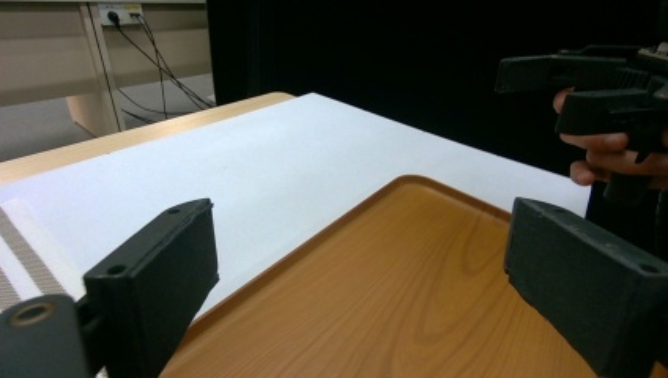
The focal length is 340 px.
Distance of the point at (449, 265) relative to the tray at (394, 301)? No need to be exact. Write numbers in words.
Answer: seventy-five millimetres
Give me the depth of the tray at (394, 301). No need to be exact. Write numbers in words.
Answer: two hundred seventy-five millimetres
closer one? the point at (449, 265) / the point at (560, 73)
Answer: the point at (560, 73)
